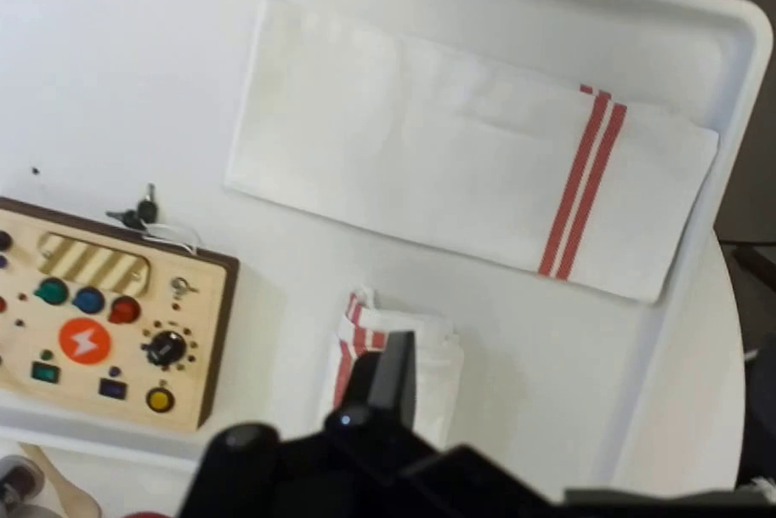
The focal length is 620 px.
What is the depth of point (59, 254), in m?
0.469
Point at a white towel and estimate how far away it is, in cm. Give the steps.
Location: (413, 139)
Opposite edges: (247, 93), (687, 217)
Apparent size = √((687 − 247)² + (217 − 93)²) = 457 px
Actual size ≈ 34.8 cm
Depth = focal length × actual size / apparent size = 620 × 34.8 / 457 = 47.2 cm
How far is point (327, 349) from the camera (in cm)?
51.9
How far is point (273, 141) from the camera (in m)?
0.475
